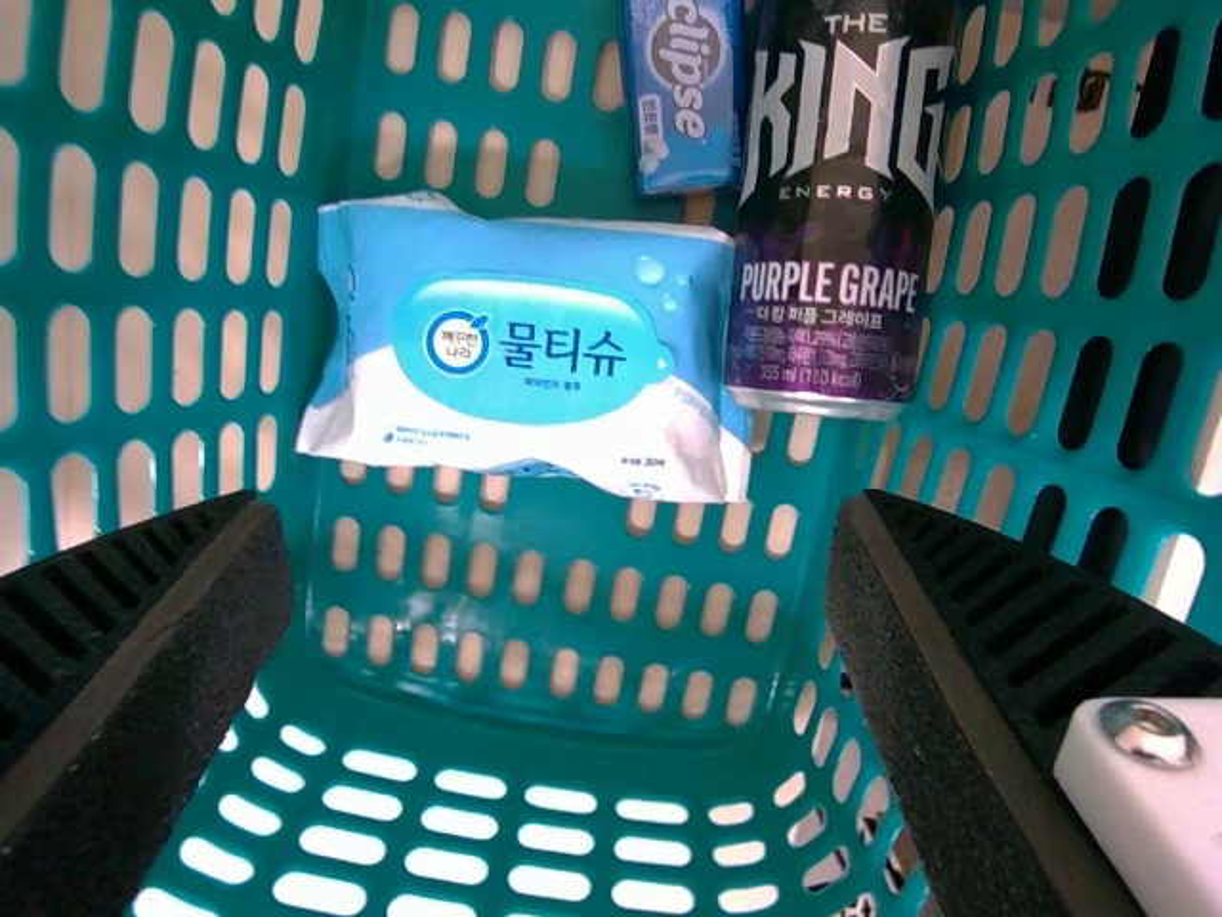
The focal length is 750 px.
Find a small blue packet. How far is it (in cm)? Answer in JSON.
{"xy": [682, 96], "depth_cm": 22.6}
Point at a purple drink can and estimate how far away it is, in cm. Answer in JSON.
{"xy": [837, 230], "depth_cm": 20.0}
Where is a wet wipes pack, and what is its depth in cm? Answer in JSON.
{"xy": [526, 354], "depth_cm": 22.4}
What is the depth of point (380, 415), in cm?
22.7
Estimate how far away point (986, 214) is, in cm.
20.6
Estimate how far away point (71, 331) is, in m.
0.164
